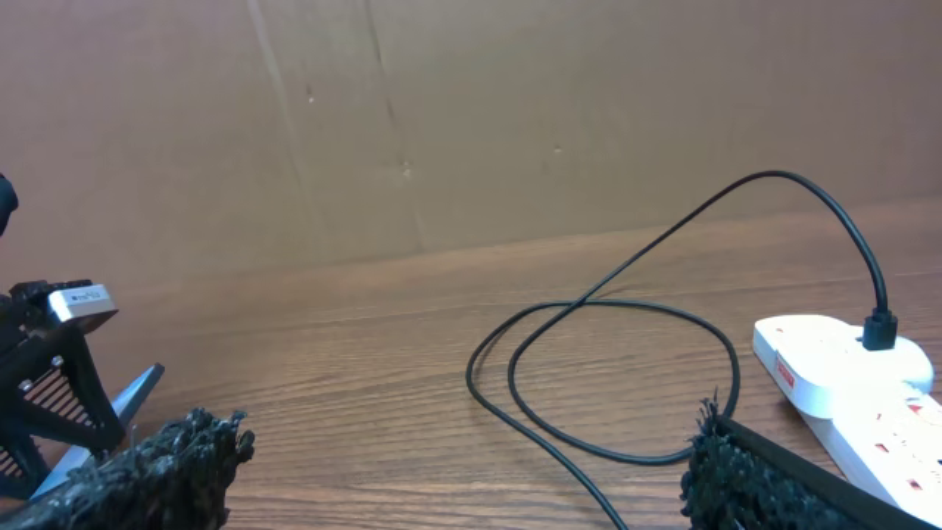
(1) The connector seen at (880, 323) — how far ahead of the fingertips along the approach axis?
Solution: Roughly 15.6 cm.
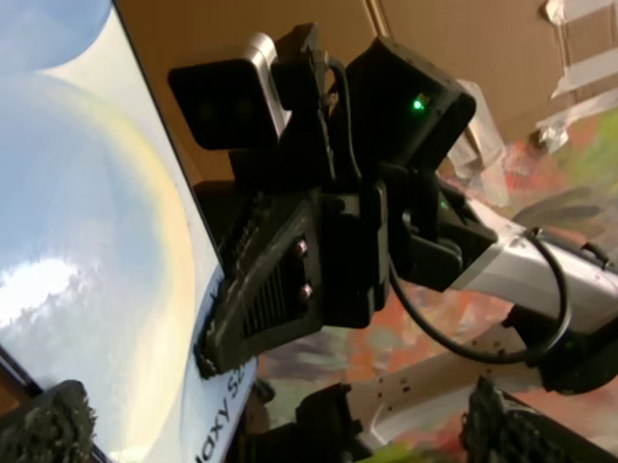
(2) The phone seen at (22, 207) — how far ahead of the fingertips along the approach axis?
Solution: Roughly 0.7 cm.
